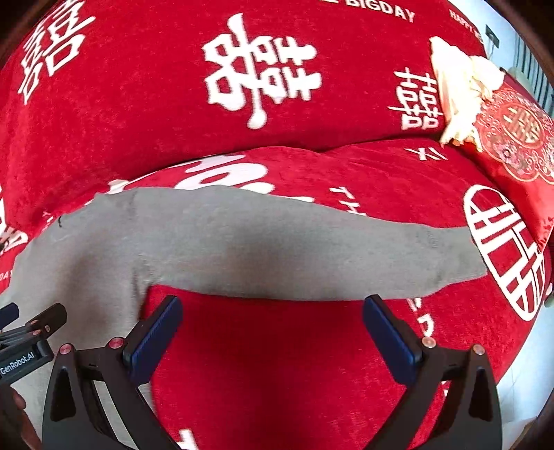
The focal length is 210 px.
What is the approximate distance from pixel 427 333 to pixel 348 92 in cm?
38.2

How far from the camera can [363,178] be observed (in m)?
0.31

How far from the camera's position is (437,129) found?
0.35 metres

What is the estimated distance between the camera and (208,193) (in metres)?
0.25

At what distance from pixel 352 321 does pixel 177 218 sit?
21.0 cm

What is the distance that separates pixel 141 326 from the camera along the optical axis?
73 mm

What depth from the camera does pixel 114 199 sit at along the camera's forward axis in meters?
0.27

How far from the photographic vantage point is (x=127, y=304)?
15.3 centimetres

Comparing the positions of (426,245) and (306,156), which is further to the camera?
(306,156)

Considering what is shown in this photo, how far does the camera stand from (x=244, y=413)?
0.379 feet

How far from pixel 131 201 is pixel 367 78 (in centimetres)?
45.1

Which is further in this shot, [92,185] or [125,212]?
[92,185]

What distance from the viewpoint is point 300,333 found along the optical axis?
0.16 meters

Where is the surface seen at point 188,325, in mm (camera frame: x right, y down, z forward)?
(-70, 75, 159)

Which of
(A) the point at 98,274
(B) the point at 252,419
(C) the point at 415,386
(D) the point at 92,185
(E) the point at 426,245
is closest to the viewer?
(C) the point at 415,386

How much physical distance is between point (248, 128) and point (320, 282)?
0.26 metres

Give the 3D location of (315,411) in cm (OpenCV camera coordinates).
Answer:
(3.2, 12.9, 11.6)
